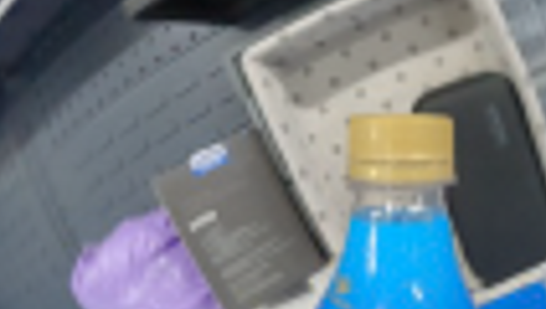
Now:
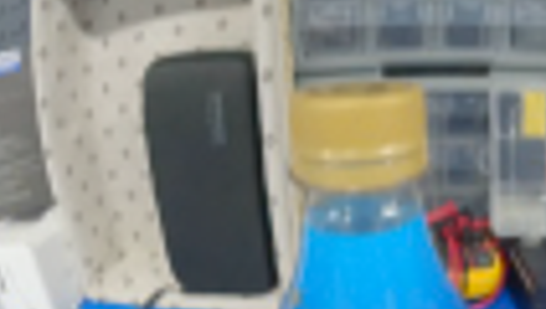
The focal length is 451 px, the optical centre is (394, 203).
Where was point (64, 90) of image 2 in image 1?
[308, 158]
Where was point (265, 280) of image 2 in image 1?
out of view
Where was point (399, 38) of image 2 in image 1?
out of view
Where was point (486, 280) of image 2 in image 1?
out of view
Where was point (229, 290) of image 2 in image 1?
[527, 265]
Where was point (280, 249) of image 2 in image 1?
out of view
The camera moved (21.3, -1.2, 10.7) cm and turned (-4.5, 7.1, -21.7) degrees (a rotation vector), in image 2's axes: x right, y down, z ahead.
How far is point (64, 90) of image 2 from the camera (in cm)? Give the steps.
In image 1: (308, 158)
Lens distortion: too large to triangulate
Estimated depth: about 35.1 cm
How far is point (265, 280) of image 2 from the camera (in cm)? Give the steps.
In image 1: out of view, so can't triangulate
Estimated depth: about 38.7 cm
